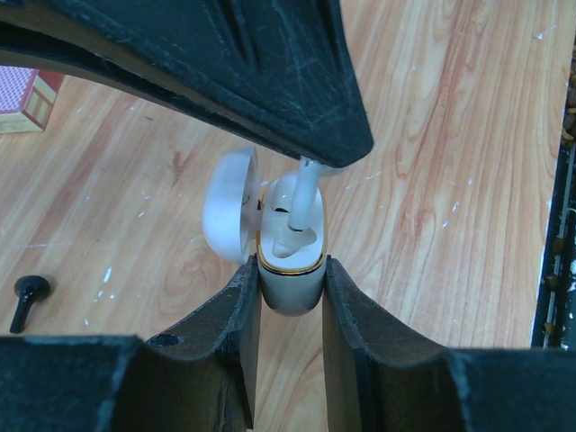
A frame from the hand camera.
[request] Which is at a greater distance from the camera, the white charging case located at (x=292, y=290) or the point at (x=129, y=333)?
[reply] The point at (x=129, y=333).
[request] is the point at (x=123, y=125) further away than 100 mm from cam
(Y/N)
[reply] Y.
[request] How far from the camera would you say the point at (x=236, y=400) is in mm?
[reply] 73 mm.
